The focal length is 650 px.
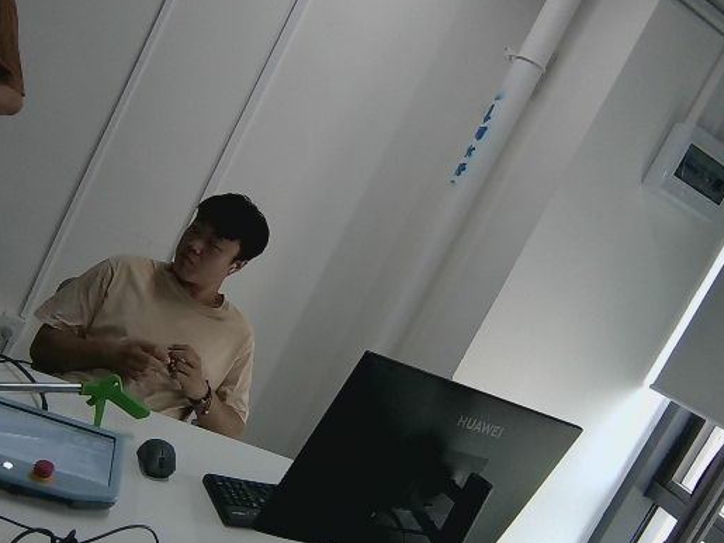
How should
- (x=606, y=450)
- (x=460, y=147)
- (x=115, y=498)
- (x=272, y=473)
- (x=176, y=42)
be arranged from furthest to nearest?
(x=460, y=147) > (x=606, y=450) > (x=176, y=42) > (x=272, y=473) > (x=115, y=498)

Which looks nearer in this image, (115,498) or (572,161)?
(115,498)

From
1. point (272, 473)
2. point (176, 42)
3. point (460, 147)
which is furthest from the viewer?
point (460, 147)

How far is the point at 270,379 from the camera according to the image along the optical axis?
2.832 metres

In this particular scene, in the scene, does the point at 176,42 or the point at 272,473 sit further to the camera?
the point at 176,42

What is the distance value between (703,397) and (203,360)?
176.5cm

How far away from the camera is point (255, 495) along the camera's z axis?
1.271 m

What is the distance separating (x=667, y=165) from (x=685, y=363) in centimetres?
75.0

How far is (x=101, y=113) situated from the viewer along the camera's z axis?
7.805ft

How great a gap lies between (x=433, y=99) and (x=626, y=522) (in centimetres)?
190.0

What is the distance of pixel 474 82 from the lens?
2770 millimetres

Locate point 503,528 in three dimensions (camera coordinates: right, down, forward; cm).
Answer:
(26.1, 47.4, 120.8)

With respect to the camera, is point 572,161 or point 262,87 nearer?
point 572,161

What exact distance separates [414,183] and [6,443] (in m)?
2.067

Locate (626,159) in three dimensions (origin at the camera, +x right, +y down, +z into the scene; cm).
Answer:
(90.6, -38.4, 227.6)

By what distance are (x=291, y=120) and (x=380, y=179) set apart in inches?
17.71

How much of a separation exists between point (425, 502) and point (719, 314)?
1.839 meters

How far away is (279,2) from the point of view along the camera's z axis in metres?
2.465

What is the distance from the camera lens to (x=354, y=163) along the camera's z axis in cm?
271.1

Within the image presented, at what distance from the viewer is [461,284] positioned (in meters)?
2.477

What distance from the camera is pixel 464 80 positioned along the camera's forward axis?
9.047 ft

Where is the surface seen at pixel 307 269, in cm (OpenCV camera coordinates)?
(-23.4, -0.9, 276.2)

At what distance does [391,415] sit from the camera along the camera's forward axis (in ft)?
3.066
